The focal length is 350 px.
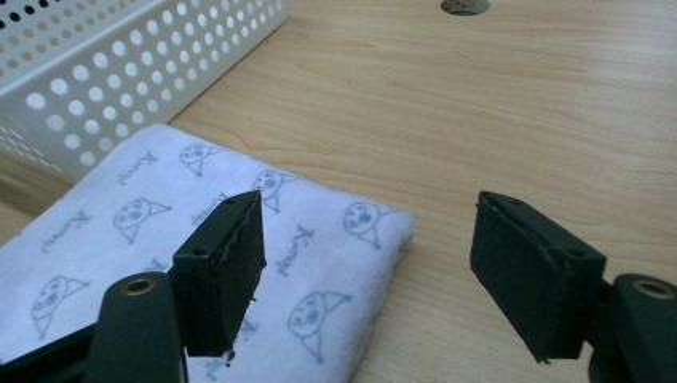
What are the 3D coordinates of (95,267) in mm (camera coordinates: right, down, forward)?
(-119, 37, 168)

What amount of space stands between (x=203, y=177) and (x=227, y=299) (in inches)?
5.68

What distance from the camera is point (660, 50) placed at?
0.276 m

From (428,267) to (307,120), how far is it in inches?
5.71

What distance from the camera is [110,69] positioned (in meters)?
0.222

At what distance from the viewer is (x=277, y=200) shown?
0.608ft

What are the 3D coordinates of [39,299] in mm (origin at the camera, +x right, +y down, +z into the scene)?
(-141, 51, 163)

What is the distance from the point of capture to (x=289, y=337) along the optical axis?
0.452 feet

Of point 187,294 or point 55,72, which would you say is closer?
point 187,294

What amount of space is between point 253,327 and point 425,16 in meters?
0.337

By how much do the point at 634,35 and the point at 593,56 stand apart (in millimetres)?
50

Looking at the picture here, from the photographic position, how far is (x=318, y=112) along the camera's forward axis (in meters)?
0.270

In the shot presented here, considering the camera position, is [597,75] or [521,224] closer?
[521,224]

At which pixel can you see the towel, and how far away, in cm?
(160, 232), 17.9 cm

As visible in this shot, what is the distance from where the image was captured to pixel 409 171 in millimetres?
224

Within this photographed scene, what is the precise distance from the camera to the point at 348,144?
0.802ft

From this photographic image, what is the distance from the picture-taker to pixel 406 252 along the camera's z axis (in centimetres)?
18.7

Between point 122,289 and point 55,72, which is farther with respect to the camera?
point 55,72
